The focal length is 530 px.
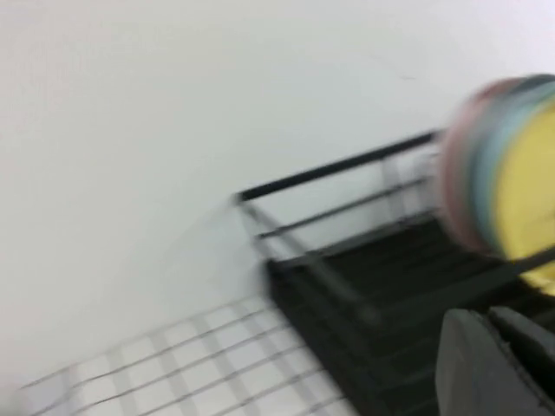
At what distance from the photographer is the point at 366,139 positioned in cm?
60.7

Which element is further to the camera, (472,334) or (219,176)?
(219,176)

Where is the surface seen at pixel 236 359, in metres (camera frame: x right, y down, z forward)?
(-0.042, 0.143, 0.517)

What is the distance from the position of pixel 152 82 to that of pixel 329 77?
0.187 m

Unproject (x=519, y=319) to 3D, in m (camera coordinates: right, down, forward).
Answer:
(0.048, 0.021, 0.106)

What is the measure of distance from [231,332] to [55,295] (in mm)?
178

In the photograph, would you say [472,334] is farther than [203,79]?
No

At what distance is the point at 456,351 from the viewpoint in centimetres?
10.1

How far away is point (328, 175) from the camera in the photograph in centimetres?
59.6

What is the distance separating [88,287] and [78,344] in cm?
6.4

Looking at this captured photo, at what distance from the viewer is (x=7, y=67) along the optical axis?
1.401 feet

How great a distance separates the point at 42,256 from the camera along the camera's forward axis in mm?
492

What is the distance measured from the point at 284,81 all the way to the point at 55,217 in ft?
0.840

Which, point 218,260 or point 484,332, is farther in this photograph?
point 218,260

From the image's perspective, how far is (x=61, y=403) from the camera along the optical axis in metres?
0.497

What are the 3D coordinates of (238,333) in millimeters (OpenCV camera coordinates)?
(-43, 126, 554)

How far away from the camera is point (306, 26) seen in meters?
0.529

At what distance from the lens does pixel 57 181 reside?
0.474m

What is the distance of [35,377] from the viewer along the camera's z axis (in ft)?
1.735

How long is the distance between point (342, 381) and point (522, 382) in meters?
0.375

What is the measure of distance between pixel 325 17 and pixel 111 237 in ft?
1.004
